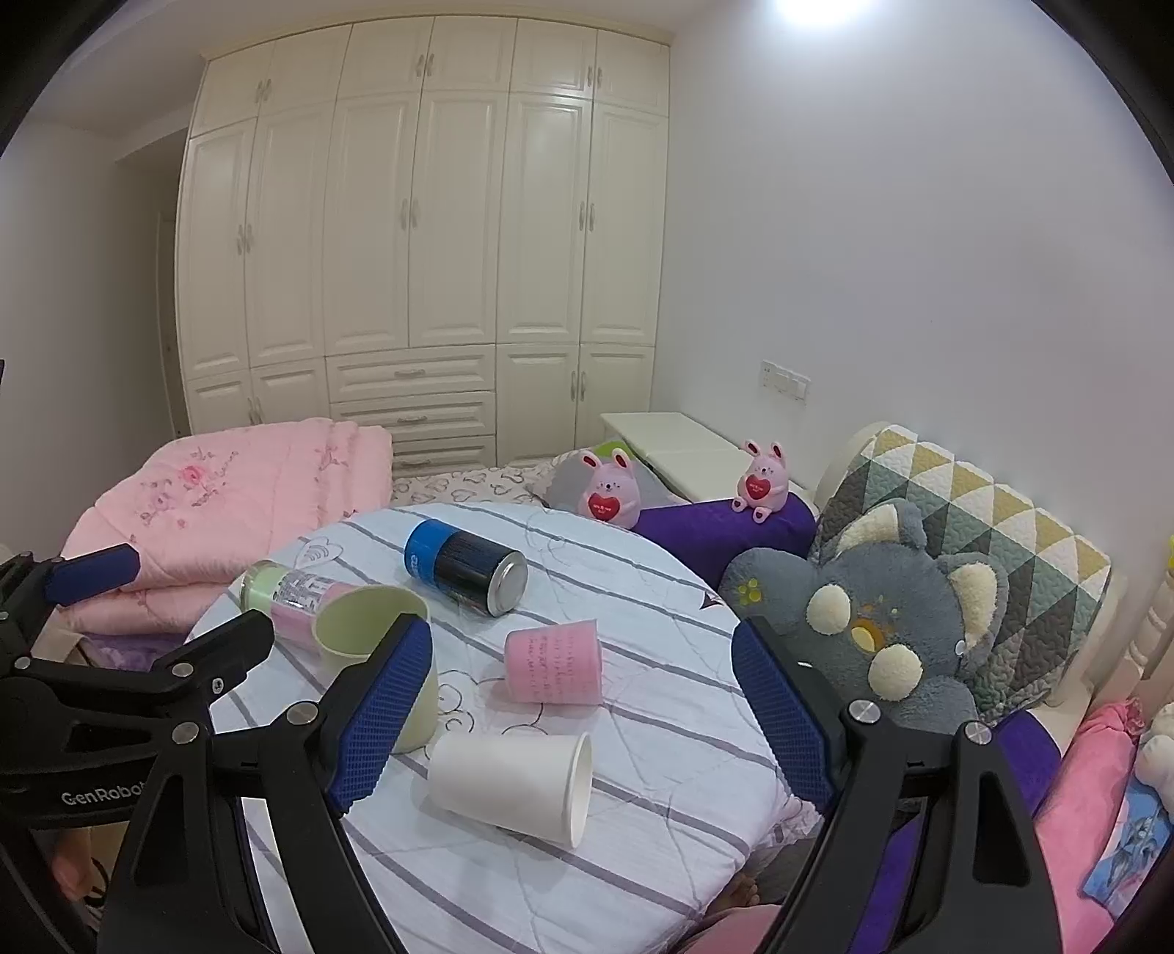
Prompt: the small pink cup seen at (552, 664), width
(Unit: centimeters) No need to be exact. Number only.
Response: 7

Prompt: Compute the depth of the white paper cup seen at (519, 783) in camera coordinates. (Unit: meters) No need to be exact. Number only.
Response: 0.20

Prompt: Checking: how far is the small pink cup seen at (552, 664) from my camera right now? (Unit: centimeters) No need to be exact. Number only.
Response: 30

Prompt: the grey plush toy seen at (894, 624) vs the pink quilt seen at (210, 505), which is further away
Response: pink quilt

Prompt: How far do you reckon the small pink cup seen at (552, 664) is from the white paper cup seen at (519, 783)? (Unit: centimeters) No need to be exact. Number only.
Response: 10

